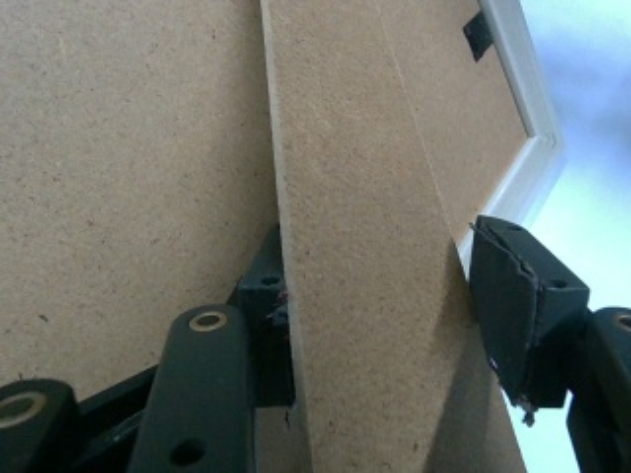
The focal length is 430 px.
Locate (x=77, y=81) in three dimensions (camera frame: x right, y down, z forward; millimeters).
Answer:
(-63, -42, 121)

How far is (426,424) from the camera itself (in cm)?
7.8

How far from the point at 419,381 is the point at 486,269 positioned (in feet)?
0.089

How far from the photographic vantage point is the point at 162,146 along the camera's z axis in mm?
128

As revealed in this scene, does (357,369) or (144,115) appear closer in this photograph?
(357,369)

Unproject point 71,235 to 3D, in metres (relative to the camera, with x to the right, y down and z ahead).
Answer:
(-0.061, 0.000, 0.114)

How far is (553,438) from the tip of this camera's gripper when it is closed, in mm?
103

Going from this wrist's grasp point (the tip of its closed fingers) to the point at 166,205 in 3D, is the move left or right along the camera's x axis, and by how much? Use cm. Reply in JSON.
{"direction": "left", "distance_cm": 6.2}

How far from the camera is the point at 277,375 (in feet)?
0.258

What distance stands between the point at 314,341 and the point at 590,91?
266 millimetres

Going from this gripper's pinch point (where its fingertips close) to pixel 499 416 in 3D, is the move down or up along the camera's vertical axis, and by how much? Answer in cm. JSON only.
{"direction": "down", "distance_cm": 2.9}

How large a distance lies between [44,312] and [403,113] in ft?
0.333

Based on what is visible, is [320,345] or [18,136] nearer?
[320,345]

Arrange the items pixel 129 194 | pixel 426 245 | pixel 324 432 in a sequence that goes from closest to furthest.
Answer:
pixel 324 432 < pixel 426 245 < pixel 129 194

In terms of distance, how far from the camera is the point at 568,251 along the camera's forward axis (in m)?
0.193

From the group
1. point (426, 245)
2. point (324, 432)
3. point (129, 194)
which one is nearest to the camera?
point (324, 432)

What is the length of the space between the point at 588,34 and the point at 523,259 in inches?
11.53

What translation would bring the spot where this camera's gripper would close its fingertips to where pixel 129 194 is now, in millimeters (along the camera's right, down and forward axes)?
(-71, -19, 9)

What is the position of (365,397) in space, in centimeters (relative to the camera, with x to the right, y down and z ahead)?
(0.9, 2.9, 7.6)

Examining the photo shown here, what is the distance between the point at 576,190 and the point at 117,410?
22.5 centimetres

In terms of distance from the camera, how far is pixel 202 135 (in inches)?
5.26

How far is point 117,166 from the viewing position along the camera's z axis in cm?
12.1

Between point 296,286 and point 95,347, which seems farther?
point 95,347

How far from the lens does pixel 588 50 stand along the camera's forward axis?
0.271 meters

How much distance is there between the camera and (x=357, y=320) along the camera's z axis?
0.268 ft

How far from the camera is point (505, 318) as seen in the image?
0.078 meters

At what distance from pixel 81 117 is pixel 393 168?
0.277 ft
